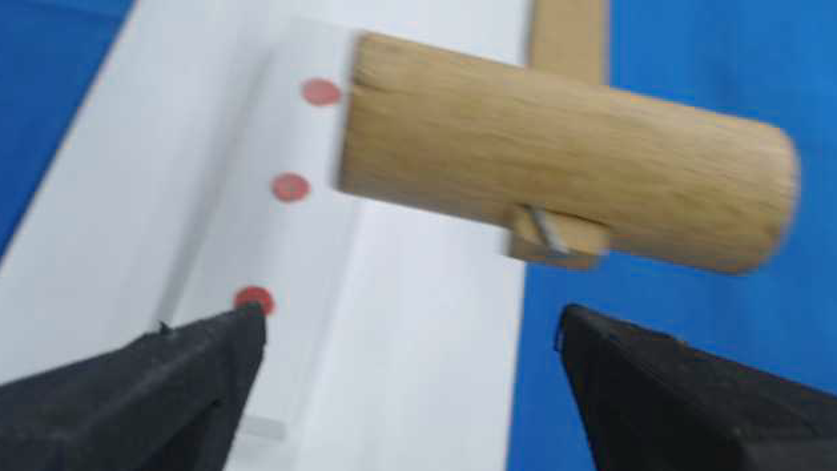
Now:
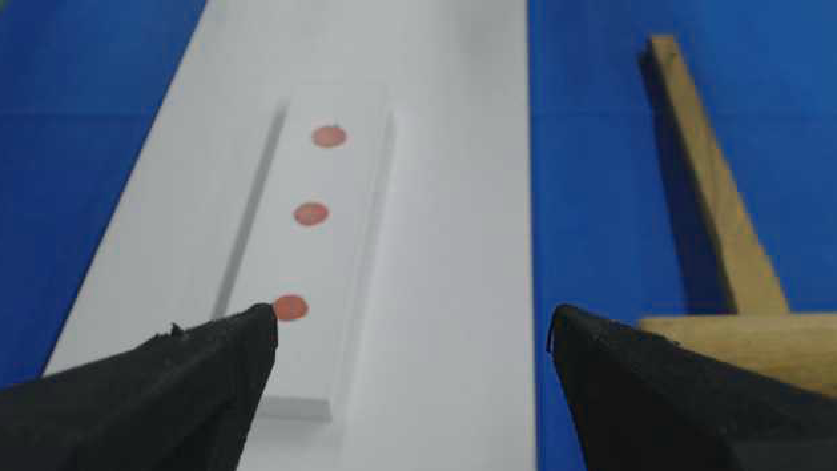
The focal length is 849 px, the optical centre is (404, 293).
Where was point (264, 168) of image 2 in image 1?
[241, 114]
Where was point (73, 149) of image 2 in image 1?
[24, 54]
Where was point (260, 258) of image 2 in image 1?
[227, 236]
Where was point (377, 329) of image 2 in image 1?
[347, 334]
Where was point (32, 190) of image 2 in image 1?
out of view
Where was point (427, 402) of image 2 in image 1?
[393, 429]
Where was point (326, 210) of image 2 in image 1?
[307, 186]
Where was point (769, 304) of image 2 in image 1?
hidden
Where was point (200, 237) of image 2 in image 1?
[161, 191]
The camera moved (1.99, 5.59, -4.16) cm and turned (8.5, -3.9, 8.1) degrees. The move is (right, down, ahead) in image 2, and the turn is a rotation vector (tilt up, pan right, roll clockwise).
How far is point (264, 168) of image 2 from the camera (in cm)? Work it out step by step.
Match in image 1: (241, 114)
Lens distortion: small
With the camera's turn undone = (241, 114) rotated by (-8.5, 3.9, -8.1) degrees = (288, 263)
Disparity in y = 263 - 168 = 95 px
Pixels from centre = 263 - 293 = -30 px
Depth = (focal length * move down - pixels from centre * move ahead) / disparity = (849 * 5.59 - (-30) * (-4.16)) / 95 = (4745.91 - 124.8) / 95 = 4621.11 / 95 = 48.6 cm
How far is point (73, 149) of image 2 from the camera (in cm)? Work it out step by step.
Match in image 1: (24, 54)
Lens distortion: small
With the camera's turn undone = (24, 54) rotated by (-8.5, 3.9, -8.1) degrees = (80, 238)
Disparity in y = 238 - 149 = 89 px
Pixels from centre = 238 - 293 = -55 px
Depth = (focal length * move down - pixels from centre * move ahead) / disparity = (849 * 5.59 - (-55) * (-4.16)) / 89 = (4745.91 - 228.8) / 89 = 4517.11 / 89 = 50.8 cm
